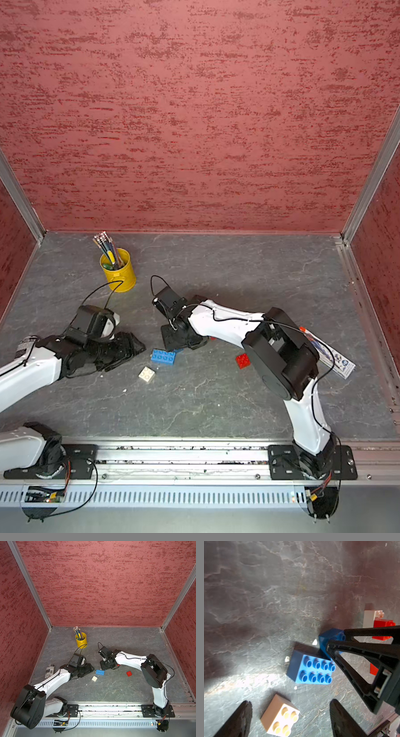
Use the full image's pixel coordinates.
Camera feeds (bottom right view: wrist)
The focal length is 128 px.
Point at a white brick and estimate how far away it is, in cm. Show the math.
Pixel: (280, 715)
Edges: (266, 709), (292, 725)
Size in the image = sqrt((292 - 266)^2 + (725 - 709)^2) = 31 px
Physical size: about 3.6 cm
Distance = focal length * physical size / size in the image = 128 * 3.6 / 31 = 14.9 cm
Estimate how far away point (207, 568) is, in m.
0.096
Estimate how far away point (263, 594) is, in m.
0.124
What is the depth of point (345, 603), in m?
0.203
